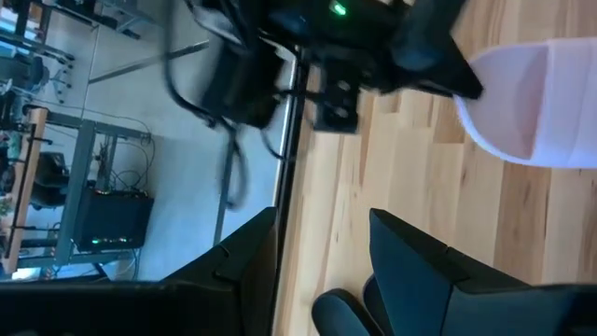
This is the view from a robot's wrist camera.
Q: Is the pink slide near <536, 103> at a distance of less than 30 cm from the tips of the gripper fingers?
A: Yes.
